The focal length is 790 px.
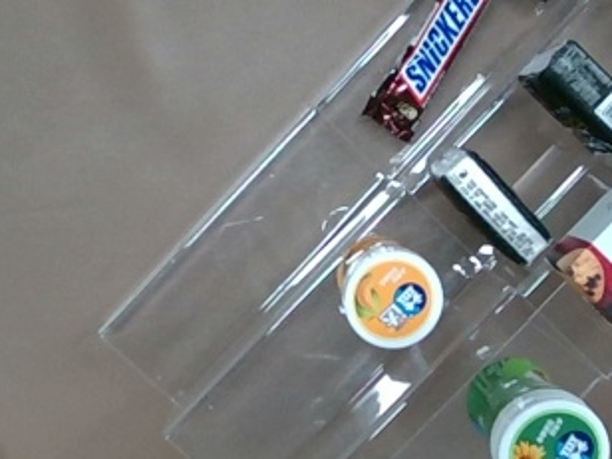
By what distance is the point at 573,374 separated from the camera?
549 millimetres

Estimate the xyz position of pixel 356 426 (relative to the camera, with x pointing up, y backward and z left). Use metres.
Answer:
(-0.143, -0.573, -0.037)

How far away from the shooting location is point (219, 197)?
56.9 cm

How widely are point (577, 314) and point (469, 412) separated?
0.407ft

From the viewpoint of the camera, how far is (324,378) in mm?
577

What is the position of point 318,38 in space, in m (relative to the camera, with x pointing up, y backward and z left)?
(0.136, -0.561, -0.009)

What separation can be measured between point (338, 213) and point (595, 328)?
19.5 cm

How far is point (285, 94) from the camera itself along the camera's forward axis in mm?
563

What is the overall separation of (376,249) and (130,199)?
0.233 meters

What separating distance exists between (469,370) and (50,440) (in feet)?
1.022

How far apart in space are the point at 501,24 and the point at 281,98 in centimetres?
16.4

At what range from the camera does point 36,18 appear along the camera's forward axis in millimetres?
556

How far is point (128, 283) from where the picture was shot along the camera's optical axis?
572 millimetres

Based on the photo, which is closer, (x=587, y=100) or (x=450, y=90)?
(x=587, y=100)

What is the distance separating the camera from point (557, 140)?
56.1cm

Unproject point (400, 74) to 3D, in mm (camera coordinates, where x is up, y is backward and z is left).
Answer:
(100, -508, -61)

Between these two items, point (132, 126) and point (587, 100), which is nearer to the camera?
point (587, 100)

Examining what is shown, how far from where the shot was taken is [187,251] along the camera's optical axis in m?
0.569

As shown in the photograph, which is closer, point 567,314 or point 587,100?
point 587,100

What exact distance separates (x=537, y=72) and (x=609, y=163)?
129mm

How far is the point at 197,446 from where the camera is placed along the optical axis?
0.581 meters
